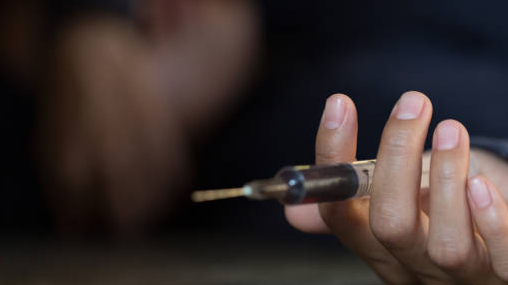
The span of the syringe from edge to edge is 1.2 cm.
